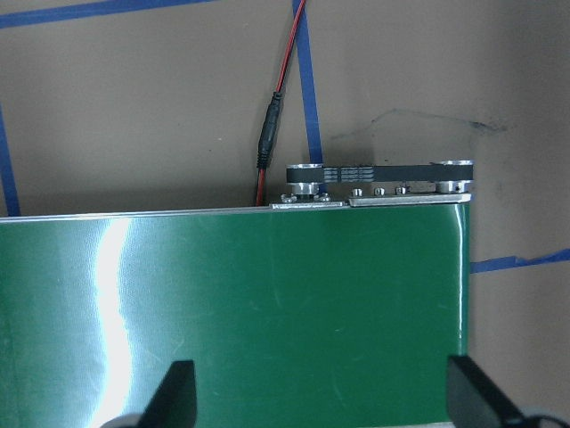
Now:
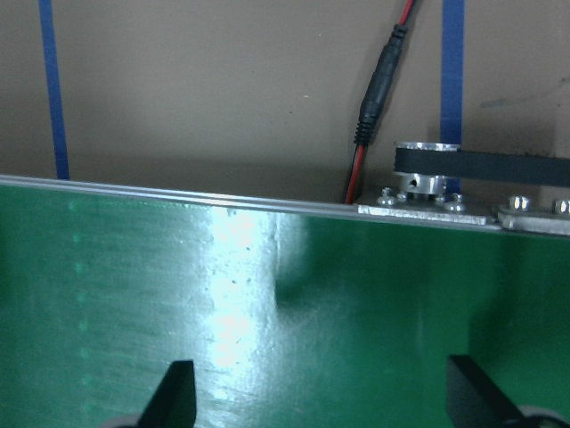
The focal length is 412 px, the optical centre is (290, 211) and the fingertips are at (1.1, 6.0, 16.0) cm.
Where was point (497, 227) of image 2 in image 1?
[348, 206]
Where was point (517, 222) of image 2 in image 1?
[357, 202]
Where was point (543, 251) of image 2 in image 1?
[373, 216]
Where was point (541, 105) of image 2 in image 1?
[364, 136]
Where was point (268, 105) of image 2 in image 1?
[191, 146]
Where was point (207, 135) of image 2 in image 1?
[144, 171]
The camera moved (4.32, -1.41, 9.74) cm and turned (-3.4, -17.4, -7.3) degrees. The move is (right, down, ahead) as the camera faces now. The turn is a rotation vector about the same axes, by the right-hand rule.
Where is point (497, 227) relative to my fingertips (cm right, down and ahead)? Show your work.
In image 1: (348, 206)
Lens distortion: small
Without the rotation = (348, 206) rotated by (3.4, 17.4, 7.3) degrees = (488, 196)
Disparity in y = 196 - 227 = -31 px
Pixels from centre = 196 - 211 = -15 px
Depth = (focal length * move down - pixels from centre * move ahead) / disparity = (412 * (-1.41) - (-15) * 9.74) / (-31) = (-580.92 - (-146.1)) / (-31) = -434.82 / (-31) = 14.0 cm
Right of the camera = (x - centre x) * depth / focal length = (497 - 290) * 14.0 / 412 = 7.0 cm
Down from the camera = (y - centre y) * depth / focal length = (227 - 211) * 14.0 / 412 = 0.5 cm
Offset = (right, down, depth) - fingertips = (7.0, 0.5, 14.0) - (1.1, 6.0, 16.0) = (5.9, -5.5, -2.0) cm
If I closed now, would that point be between the fingertips? no
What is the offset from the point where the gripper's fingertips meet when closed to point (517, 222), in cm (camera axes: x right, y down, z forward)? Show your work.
In image 1: (357, 202)
Lens distortion: small
Without the rotation = (357, 202) rotated by (3.4, 17.4, 7.3) degrees = (499, 193)
Disparity in y = 193 - 222 = -29 px
Pixels from centre = 193 - 211 = -18 px
Depth = (focal length * move down - pixels from centre * move ahead) / disparity = (412 * (-1.41) - (-18) * 9.74) / (-29) = (-580.92 - (-175.32)) / (-29) = -405.6 / (-29) = 14.0 cm
Right of the camera = (x - centre x) * depth / focal length = (517 - 290) * 14.0 / 412 = 7.7 cm
Down from the camera = (y - centre y) * depth / focal length = (222 - 211) * 14.0 / 412 = 0.4 cm
Offset = (right, down, depth) - fingertips = (7.7, 0.4, 14.0) - (1.1, 6.0, 16.0) = (6.6, -5.6, -2.0) cm
If I closed now, would that point be between the fingertips? no
